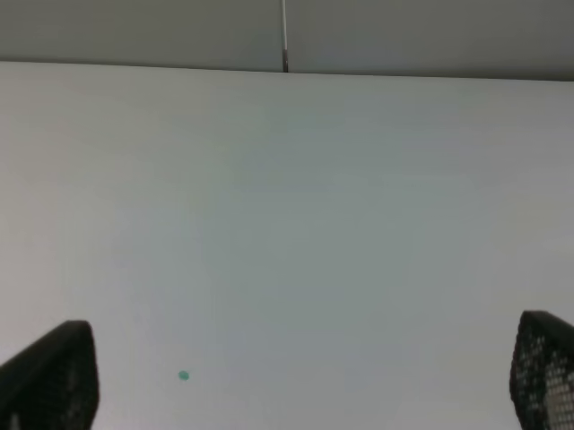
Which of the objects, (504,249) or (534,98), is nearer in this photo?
(504,249)

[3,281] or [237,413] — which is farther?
[3,281]

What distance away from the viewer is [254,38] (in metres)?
0.654

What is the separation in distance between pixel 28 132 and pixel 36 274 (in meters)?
0.205

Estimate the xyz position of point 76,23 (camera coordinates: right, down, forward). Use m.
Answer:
(-0.258, -0.234, 0.667)

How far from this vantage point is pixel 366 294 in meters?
0.447

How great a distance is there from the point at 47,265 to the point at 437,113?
42.5cm

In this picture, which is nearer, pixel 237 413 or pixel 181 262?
pixel 237 413

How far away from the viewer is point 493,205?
512 millimetres

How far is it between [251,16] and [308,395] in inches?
17.26

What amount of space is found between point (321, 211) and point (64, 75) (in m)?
0.386

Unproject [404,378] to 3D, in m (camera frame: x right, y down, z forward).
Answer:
(0.082, 0.117, 0.397)

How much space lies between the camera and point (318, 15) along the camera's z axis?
624 mm

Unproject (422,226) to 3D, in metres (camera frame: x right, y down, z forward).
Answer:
(0.120, 0.008, 0.496)

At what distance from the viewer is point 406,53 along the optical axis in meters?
0.647

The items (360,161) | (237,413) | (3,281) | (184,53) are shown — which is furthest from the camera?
(184,53)

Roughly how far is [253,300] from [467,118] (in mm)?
325

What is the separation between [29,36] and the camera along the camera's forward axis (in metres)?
0.688

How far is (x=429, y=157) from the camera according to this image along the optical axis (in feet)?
1.833

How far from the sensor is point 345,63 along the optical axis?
66.6 centimetres

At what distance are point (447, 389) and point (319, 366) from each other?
0.092 m

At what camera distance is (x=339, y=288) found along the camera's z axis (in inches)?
17.79

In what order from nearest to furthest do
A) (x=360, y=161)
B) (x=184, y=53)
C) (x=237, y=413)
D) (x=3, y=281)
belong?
(x=237, y=413) < (x=3, y=281) < (x=360, y=161) < (x=184, y=53)
